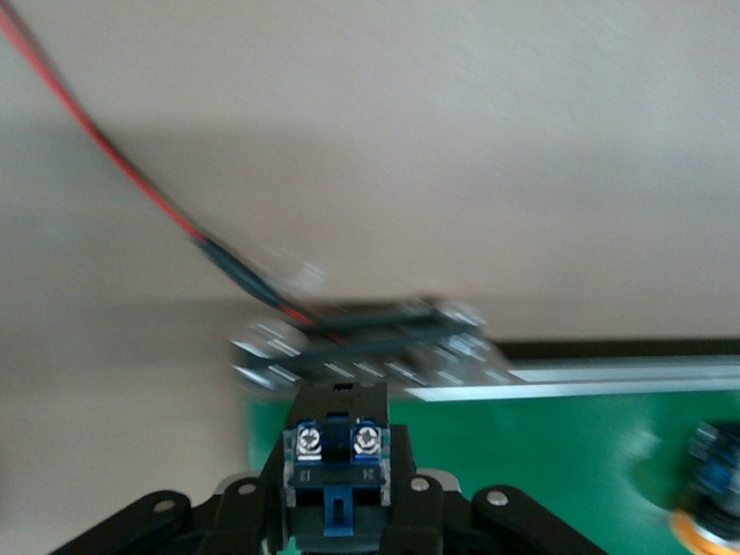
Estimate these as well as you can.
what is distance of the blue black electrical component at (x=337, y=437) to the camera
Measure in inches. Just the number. 4.4
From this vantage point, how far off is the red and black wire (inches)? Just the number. 9.8
